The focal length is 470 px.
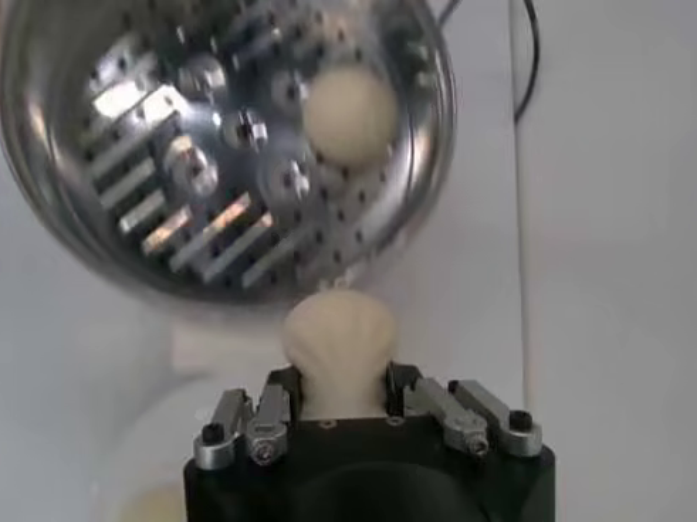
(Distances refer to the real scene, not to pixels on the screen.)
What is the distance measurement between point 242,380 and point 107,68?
1.036 feet

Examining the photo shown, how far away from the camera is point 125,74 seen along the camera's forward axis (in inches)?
13.85

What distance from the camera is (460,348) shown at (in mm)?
564

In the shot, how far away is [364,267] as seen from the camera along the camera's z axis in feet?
1.038

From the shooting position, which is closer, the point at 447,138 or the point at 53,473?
the point at 447,138

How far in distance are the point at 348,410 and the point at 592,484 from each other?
51.9 cm

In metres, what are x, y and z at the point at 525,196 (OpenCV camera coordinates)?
(0.223, -0.081, 0.604)

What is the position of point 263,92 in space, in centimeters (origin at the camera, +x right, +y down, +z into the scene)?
(-6.9, -13.6, 37.7)

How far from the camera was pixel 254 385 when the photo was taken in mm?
490

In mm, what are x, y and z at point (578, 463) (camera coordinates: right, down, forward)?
(280, 247, 580)

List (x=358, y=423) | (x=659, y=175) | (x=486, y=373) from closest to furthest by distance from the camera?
1. (x=358, y=423)
2. (x=486, y=373)
3. (x=659, y=175)

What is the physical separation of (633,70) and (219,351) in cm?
65.6

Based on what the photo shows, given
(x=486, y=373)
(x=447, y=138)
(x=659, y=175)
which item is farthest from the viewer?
(x=659, y=175)

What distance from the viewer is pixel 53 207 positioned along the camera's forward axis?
272 mm

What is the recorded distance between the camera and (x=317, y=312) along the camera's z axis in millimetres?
234

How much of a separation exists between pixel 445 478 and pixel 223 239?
273 millimetres

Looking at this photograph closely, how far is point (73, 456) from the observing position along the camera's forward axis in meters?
0.440

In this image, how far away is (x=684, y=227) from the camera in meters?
0.660

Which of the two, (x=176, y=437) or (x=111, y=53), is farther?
(x=176, y=437)

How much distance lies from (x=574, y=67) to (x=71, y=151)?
2.001 feet

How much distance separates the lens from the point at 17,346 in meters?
0.439

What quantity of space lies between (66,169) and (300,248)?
0.178m

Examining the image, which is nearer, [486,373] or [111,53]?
[111,53]
